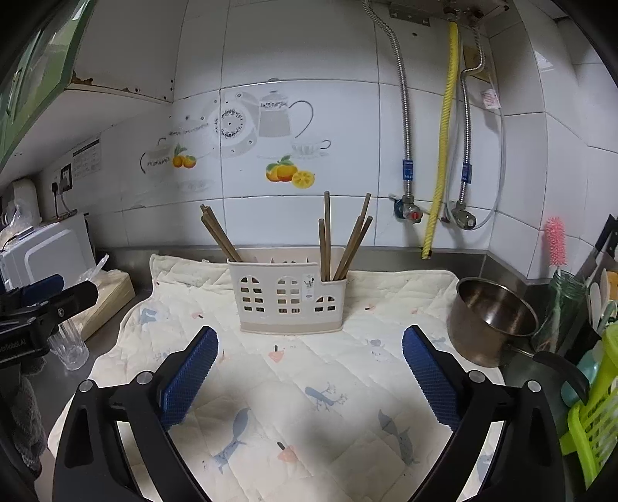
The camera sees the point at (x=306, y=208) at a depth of 488 millimeters.
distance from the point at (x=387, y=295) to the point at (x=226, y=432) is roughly 412 millimeters
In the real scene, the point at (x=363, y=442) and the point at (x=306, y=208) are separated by 430 millimeters, point to point.
